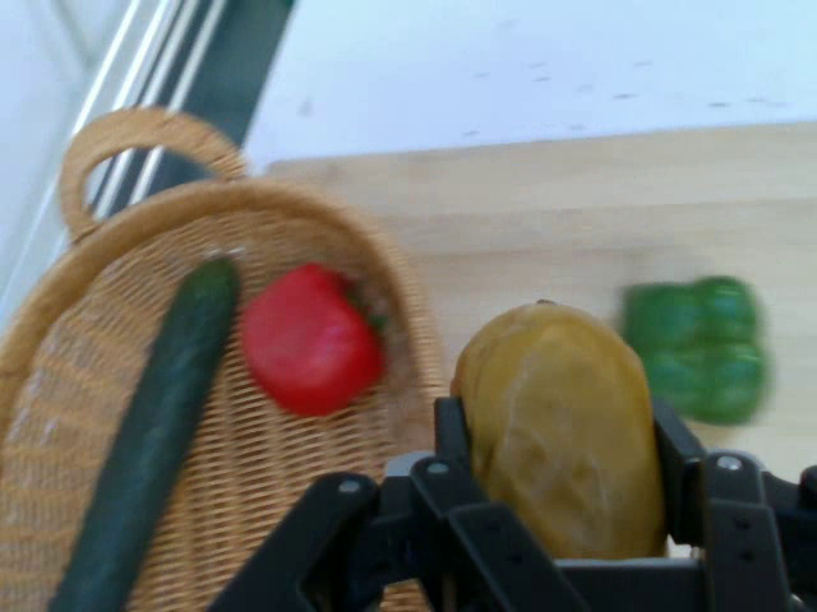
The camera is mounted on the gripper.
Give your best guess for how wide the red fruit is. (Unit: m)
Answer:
~0.062 meters
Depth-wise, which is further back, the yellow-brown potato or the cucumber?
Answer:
the cucumber
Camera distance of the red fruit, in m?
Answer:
~0.368 meters
